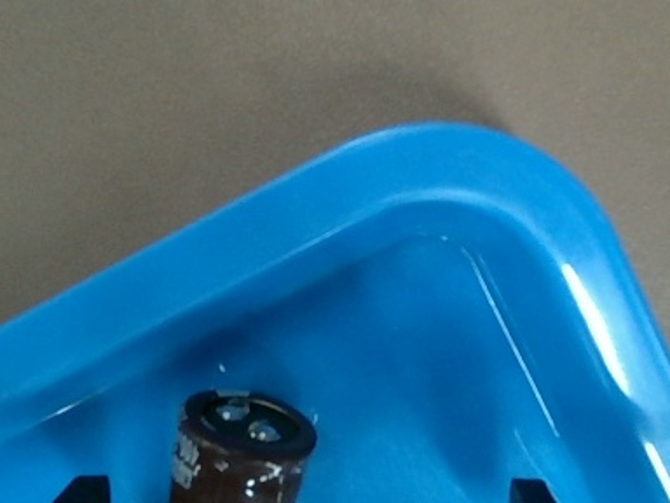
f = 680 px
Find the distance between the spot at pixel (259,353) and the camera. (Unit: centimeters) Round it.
roughly 16 centimeters
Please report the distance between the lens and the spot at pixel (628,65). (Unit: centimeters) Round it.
roughly 14 centimeters
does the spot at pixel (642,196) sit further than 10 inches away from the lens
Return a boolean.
false
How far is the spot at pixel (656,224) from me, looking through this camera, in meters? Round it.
roughly 0.15 meters
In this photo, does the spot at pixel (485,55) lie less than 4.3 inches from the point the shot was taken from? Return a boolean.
false
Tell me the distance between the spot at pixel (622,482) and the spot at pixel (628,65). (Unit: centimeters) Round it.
roughly 9 centimeters
